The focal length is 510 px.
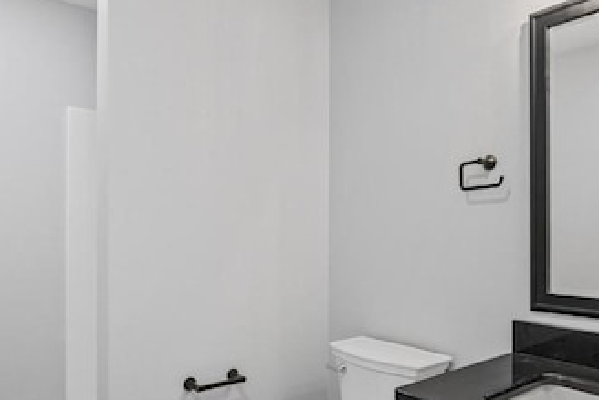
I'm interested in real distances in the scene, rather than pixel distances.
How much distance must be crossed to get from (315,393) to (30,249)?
1.55 metres

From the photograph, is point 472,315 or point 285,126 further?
point 285,126

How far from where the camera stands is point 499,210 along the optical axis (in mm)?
1692

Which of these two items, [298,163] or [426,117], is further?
[298,163]

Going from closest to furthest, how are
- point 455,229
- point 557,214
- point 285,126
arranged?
point 557,214, point 455,229, point 285,126

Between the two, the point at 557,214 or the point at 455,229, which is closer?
the point at 557,214

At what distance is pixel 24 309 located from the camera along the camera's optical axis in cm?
256

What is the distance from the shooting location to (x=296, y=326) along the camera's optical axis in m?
2.30

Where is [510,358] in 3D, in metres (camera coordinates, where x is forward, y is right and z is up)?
(1.54, 0.66, -0.50)

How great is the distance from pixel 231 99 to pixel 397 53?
0.70m

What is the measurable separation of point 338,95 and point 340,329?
1.08 metres

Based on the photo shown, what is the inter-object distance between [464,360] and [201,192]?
117cm

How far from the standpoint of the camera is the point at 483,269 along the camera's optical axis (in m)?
1.73

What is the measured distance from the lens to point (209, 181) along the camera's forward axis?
2.06 meters

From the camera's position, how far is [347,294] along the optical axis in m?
2.30

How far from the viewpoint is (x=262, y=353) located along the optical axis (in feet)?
7.15

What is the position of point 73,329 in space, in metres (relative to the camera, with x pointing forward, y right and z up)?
(2.68, -1.14, -0.67)

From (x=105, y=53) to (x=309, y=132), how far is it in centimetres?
92

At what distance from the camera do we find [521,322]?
5.15 feet

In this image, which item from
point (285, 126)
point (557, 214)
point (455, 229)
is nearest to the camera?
point (557, 214)

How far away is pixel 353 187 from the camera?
7.54ft

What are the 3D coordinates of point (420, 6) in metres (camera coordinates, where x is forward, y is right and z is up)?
(2.01, 0.48, 0.74)

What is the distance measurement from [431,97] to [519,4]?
43 cm
